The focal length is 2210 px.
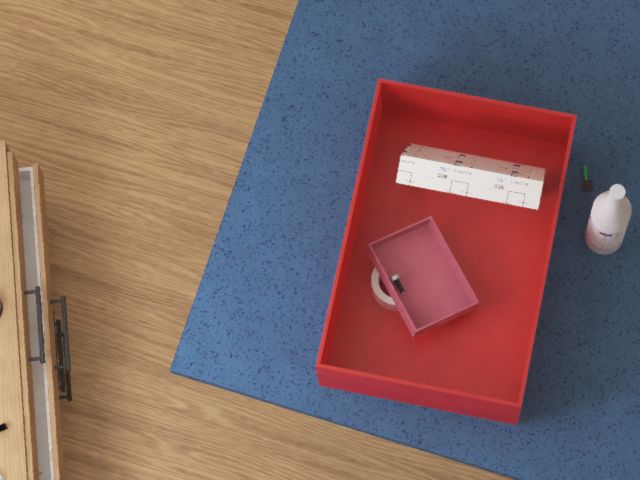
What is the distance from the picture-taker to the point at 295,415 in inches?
201.68

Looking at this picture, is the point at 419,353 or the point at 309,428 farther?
the point at 309,428

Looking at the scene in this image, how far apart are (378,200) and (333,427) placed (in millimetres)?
807

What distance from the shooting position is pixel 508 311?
442.1 cm

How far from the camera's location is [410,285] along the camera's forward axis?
4385 mm

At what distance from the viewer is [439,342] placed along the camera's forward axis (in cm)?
440.9

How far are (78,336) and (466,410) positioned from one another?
1225 millimetres

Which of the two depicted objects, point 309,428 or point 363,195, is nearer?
point 363,195

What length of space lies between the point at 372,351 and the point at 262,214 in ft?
1.20

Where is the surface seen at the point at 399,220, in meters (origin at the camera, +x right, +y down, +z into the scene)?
(0.162, -0.040, 4.483)

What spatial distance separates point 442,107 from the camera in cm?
445.6

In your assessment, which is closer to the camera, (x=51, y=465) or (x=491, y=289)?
(x=491, y=289)

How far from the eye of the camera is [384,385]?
4.27 metres

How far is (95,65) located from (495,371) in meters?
1.51

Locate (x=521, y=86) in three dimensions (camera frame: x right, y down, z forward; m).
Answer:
(0.416, -0.317, 4.557)

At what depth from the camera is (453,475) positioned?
5069 mm

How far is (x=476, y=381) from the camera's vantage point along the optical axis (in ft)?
14.38
